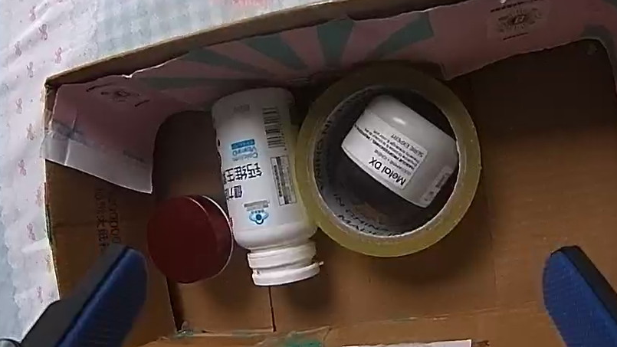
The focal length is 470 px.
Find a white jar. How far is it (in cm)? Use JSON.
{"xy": [253, 121], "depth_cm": 24.8}
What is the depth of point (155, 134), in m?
0.31
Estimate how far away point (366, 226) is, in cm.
23.8
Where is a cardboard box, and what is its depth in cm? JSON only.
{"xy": [223, 342], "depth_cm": 25.7}
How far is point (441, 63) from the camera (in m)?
0.23
